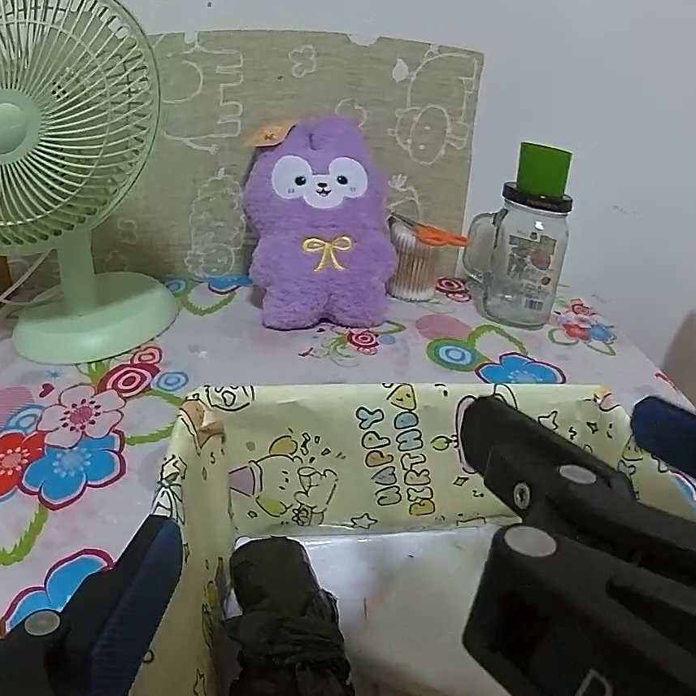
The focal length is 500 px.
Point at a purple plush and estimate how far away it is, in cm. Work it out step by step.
Pixel: (315, 191)
Edges: (257, 230), (385, 218)
Span in the image = √((385 − 257)² + (230 − 218)²) = 129 px
Real span ≈ 12.2 cm
Depth = focal length × real span / span in the image = 500 × 12.2 / 129 = 47.3 cm
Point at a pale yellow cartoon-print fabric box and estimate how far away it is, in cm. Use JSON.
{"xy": [319, 459], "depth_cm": 21.5}
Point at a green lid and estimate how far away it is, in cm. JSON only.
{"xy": [545, 166], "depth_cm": 40.6}
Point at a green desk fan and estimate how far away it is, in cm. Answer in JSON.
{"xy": [26, 99], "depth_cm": 23.7}
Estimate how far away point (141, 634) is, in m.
0.083
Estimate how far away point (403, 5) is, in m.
0.413
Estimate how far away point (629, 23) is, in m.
0.424
